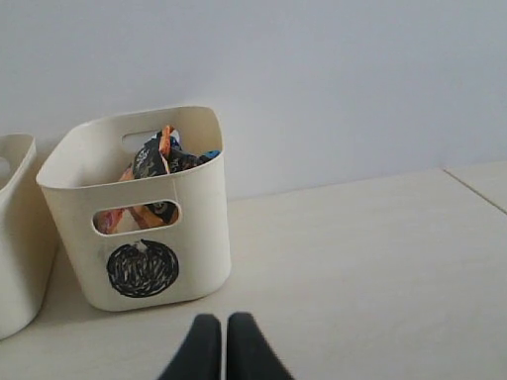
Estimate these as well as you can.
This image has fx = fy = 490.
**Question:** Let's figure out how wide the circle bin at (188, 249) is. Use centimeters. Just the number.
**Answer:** 15.6

